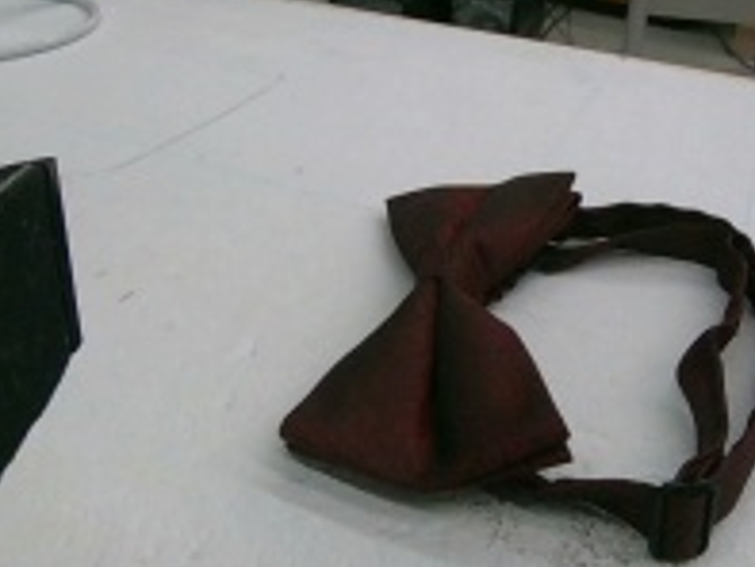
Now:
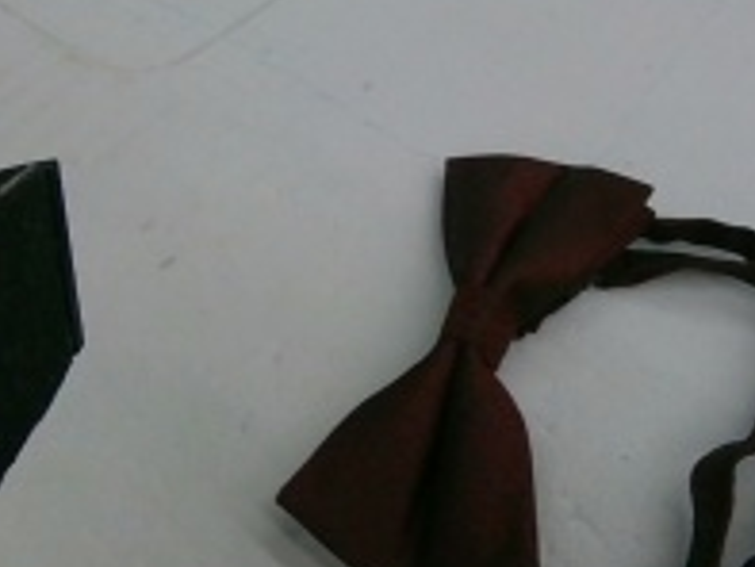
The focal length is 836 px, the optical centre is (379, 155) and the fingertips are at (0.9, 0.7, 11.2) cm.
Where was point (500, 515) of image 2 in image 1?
[512, 384]
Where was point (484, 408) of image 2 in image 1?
[473, 317]
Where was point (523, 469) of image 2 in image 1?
[523, 352]
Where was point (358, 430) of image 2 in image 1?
[357, 360]
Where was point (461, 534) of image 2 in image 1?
[480, 406]
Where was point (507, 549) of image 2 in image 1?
[528, 403]
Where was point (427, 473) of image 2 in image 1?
[432, 379]
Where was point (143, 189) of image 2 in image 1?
[94, 250]
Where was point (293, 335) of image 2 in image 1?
[266, 332]
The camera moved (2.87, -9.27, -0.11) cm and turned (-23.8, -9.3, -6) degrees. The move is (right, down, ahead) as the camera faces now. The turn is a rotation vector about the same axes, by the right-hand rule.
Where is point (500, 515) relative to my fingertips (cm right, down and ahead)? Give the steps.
Match in image 1: (512, 384)
Lens distortion: small
Without the rotation = (512, 384) rotated by (23.8, 9.3, 6) degrees = (645, 52)
Parallax in y = 52 − 515 = -463 px
Pixels from centre = 52 − 155 = -103 px
Depth = (focal length × move down − pixels from centre × move ahead) / parallax = (836 × (-9.27) − (-103) × (-0.11)) / (-463) = (-7749.72 − 11.33) / (-463) = -7761.05 / (-463) = 16.8 cm
Right of the camera = (x − centre x) × depth / focal length = (500 − 379) × 16.8 / 836 = 2.4 cm
Down from the camera = (y − centre y) × depth / focal length = (515 − 155) × 16.8 / 836 = 7.2 cm
Offset = (right, down, depth) − fingertips = (2.4, 7.2, 16.8) − (0.9, 0.7, 11.2) = (1.5, 6.5, 5.6) cm
Between the fingers? no
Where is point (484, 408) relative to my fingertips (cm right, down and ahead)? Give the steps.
Match in image 1: (473, 317)
Lens distortion: small
Without the rotation = (473, 317) rotated by (23.8, 9.3, 6) degrees = (617, -19)
Parallax in y = -19 − 408 = -427 px
Pixels from centre = -19 − 155 = -174 px
Depth = (focal length × move down − pixels from centre × move ahead) / parallax = (836 × (-9.27) − (-174) × (-0.11)) / (-427) = (-7749.72 − 19.14) / (-427) = -7768.86 / (-427) = 18.2 cm
Right of the camera = (x − centre x) × depth / focal length = (484 − 379) × 18.2 / 836 = 2.3 cm
Down from the camera = (y − centre y) × depth / focal length = (408 − 155) × 18.2 / 836 = 5.5 cm
Offset = (right, down, depth) − fingertips = (2.3, 5.5, 18.2) − (0.9, 0.7, 11.2) = (1.4, 4.8, 7.0) cm
Between the fingers? no
